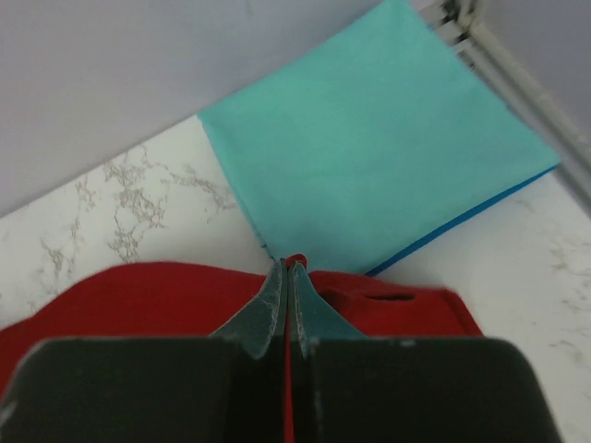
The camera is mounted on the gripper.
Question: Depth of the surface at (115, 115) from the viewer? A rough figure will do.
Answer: 35 cm.

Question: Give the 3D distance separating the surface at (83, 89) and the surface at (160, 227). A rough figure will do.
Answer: 14 cm.

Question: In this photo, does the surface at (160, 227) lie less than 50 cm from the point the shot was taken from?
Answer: Yep.

